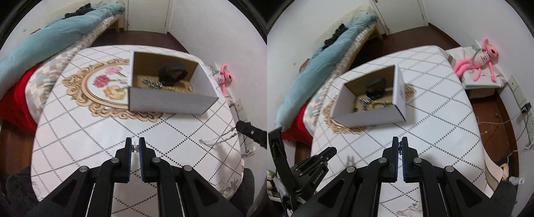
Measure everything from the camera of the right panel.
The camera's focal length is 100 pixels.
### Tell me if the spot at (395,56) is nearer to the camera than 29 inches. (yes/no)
Yes

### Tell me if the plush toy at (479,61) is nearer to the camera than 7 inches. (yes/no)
No

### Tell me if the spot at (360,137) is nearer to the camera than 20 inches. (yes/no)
Yes

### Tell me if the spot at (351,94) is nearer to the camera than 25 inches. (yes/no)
Yes

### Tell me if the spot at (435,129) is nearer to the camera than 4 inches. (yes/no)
No

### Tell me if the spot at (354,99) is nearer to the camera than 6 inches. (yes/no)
No

